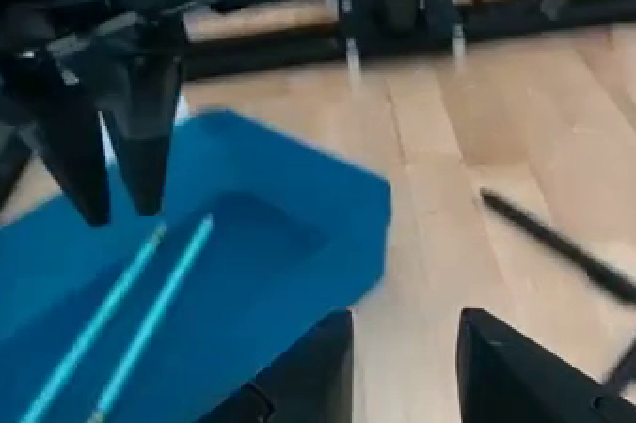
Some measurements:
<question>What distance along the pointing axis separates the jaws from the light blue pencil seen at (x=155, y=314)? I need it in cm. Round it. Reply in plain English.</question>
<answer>Looks like 25 centimetres.</answer>
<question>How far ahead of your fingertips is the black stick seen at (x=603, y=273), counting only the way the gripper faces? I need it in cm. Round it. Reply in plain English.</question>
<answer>About 24 centimetres along the axis.</answer>
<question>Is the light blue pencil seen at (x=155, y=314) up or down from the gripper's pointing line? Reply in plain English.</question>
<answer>In gripper coordinates, the vertical direction toward the light blue pencil seen at (x=155, y=314) is down.</answer>
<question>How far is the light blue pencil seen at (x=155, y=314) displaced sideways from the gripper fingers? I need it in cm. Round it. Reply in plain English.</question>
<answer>For the light blue pencil seen at (x=155, y=314): 14 centimetres left.</answer>
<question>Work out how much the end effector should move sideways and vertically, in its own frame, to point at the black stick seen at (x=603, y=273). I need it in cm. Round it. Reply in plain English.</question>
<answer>To line the gripper up with the black stick seen at (x=603, y=273) in its own frame, it should move 14 centimetres right and 10 centimetres down.</answer>
